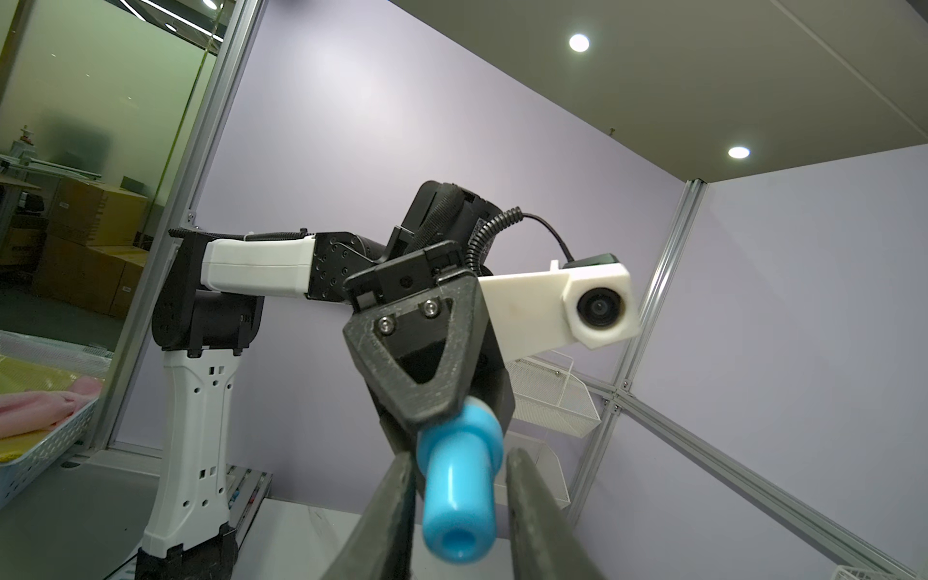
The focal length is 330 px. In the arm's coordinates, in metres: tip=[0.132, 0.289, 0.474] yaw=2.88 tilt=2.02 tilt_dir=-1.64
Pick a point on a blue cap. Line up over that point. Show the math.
Blue cap: pixel (459, 452)
Where the gripper would land: (460, 468)
Offset right in the image ≈ -0.003 m
Offset up in the image ≈ -0.010 m (measured in the arm's xy plane; from this camera angle, the point appears above the landing spot)
Image right, in the arm's axes = (cos(yaw), sin(yaw)) = (cos(2.88), sin(2.88)) = (-0.966, 0.259)
Image up, in the arm's axes = (-sin(yaw), cos(yaw)) = (-0.259, -0.966)
Move = offset right × image right + offset up × image up = -0.003 × (-0.966, 0.259) + (-0.010) × (-0.259, -0.966) = (0.005, 0.009) m
New position = tip + move = (0.132, 0.289) + (0.005, 0.009) = (0.137, 0.298) m
Distance to move = √(0.005² + 0.009²) = 0.010 m
Already lined up (within 0.02 m)? 0.010 < 0.02, so yes
